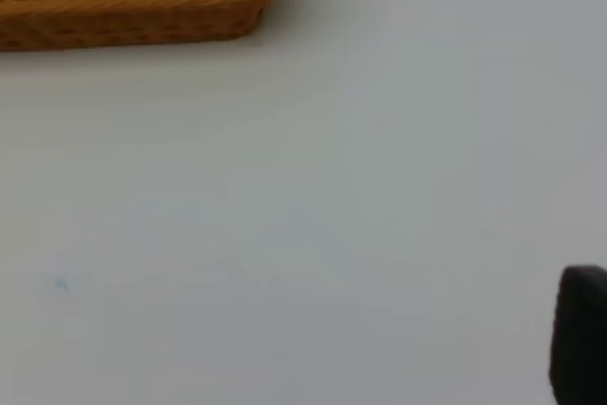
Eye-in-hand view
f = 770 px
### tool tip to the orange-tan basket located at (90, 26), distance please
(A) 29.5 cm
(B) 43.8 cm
B

